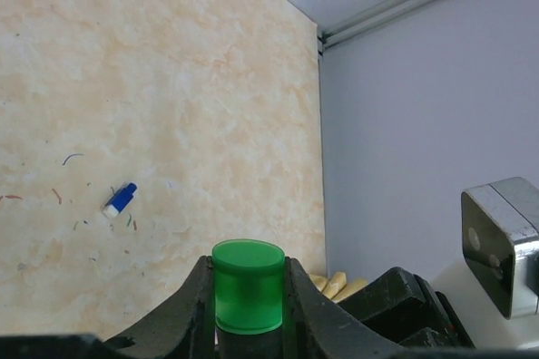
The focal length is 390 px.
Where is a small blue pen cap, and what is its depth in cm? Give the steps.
Pixel: (121, 199)
Opposite edges: (105, 215), (135, 185)
Apparent span = √((135 − 105)² + (215 − 185)²) = 42 px
True span ≈ 4.2 cm
Distance = focal length × true span / apparent span = 390 × 4.2 / 42 = 39.0 cm
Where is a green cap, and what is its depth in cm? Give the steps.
Pixel: (249, 260)
Opposite edges: (248, 239), (248, 334)
Apparent span = 334 − 239 = 95 px
True span ≈ 3.4 cm
Distance = focal length × true span / apparent span = 390 × 3.4 / 95 = 14.0 cm
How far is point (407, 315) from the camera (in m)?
0.17
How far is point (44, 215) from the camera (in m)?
0.33
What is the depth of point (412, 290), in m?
0.17
